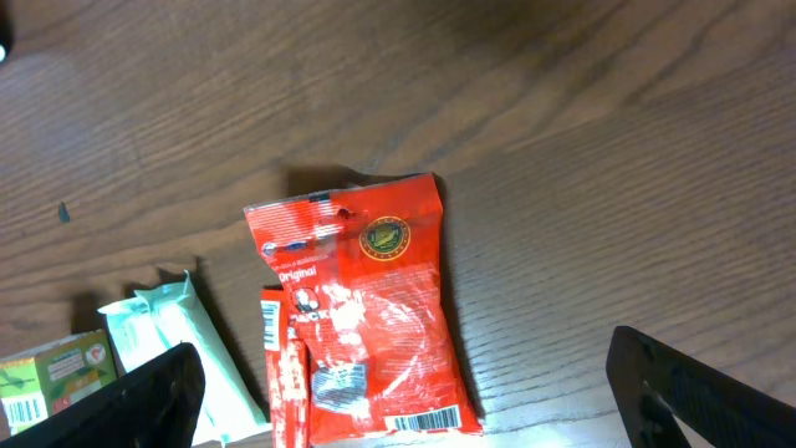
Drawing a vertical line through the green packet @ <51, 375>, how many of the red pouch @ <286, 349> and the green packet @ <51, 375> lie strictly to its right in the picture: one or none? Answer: one
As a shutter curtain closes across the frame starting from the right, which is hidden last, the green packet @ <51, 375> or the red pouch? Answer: the green packet
